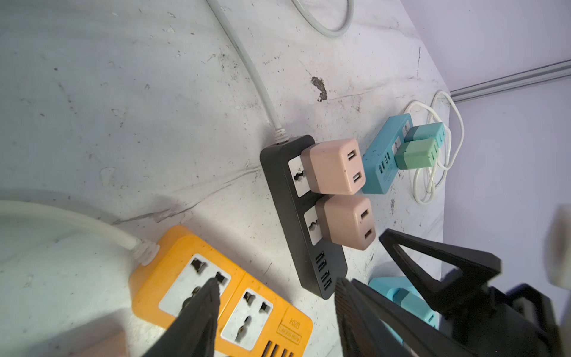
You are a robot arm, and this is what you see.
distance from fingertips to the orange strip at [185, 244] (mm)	69
